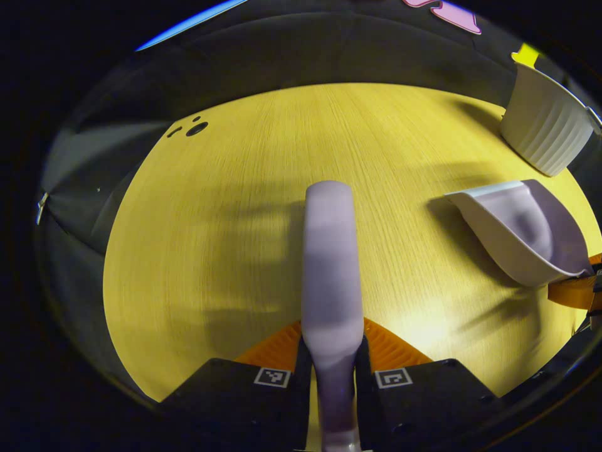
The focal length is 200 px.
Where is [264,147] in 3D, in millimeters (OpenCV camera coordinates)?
(-53, -121, 256)

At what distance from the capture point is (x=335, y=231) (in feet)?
0.415

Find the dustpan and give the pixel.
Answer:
(522, 231)

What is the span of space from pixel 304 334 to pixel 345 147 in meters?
0.234

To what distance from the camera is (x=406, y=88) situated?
315 mm

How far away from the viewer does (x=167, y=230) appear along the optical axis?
223mm

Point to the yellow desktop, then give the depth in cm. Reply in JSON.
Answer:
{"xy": [224, 207], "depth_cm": 22.2}

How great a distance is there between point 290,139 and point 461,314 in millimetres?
312

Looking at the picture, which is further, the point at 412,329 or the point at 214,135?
the point at 214,135

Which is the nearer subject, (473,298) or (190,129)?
(473,298)

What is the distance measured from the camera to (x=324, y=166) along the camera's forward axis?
222 mm

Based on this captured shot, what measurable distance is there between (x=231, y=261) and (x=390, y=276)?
150 mm

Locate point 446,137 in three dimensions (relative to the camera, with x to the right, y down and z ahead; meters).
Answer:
(0.219, -0.161, 0.223)

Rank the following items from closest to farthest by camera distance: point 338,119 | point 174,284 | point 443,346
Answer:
point 443,346 → point 174,284 → point 338,119

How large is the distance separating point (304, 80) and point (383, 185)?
0.377m

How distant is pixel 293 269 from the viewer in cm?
17.5

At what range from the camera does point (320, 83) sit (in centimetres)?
36.0

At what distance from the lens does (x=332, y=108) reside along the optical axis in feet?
0.940

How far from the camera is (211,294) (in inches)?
6.94

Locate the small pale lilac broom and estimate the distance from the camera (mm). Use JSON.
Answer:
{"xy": [331, 263], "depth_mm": 116}

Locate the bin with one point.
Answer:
(545, 125)
